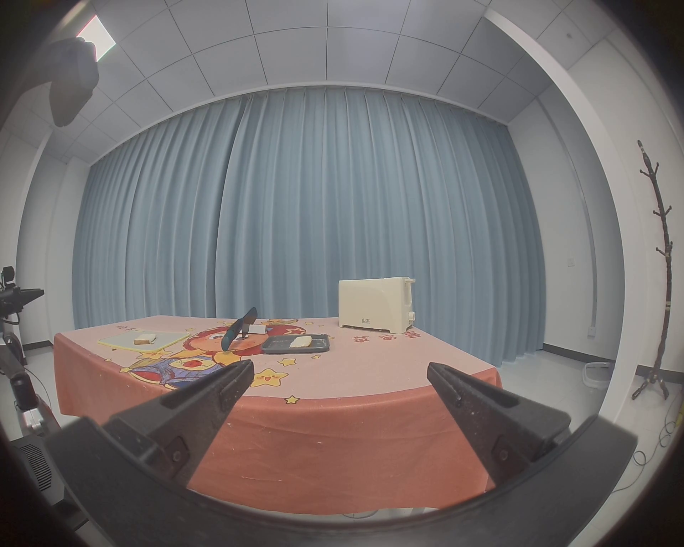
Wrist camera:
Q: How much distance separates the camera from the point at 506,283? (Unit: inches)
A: About 53.9 inches from the camera.
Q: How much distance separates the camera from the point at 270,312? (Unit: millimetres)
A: 1244 millimetres or so.
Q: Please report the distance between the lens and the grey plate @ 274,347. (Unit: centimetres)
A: Around 39.0 centimetres.
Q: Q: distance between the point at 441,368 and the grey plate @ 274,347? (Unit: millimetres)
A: Roughly 383 millimetres in a straight line.
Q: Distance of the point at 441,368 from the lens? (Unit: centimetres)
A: Close to 8.9 centimetres.
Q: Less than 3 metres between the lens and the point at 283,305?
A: yes
